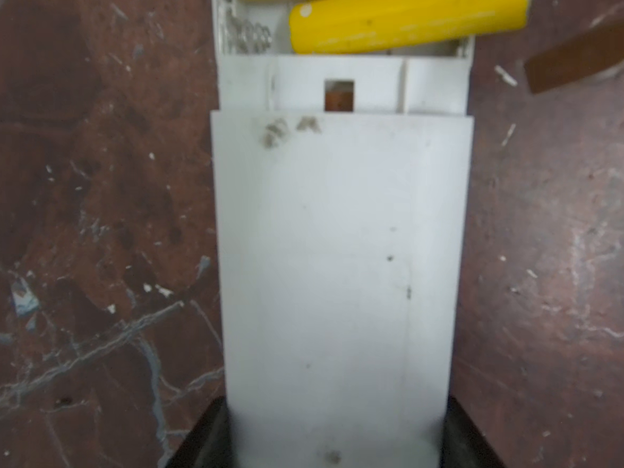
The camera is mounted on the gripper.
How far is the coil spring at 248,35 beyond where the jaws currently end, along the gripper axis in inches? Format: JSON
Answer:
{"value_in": 0.8}
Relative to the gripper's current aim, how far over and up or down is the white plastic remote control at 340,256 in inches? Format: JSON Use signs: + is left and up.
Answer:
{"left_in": 0.0, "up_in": 1.8}
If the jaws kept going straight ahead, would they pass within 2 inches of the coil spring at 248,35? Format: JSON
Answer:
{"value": false}
